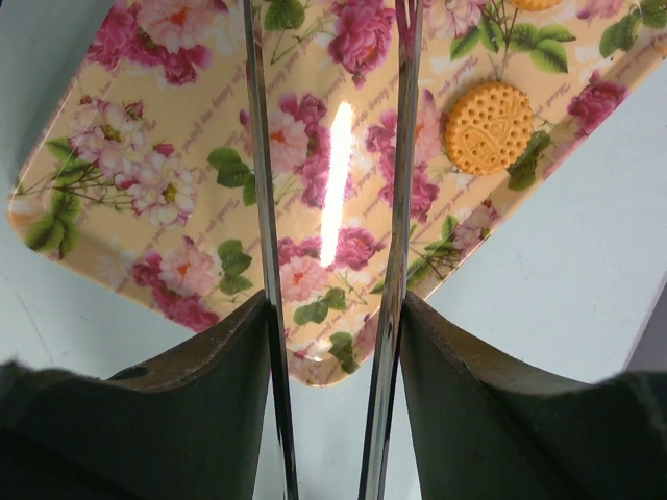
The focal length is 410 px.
From the end effector fingertips to the floral tray @ (x=132, y=195) it is 12.7 centimetres.
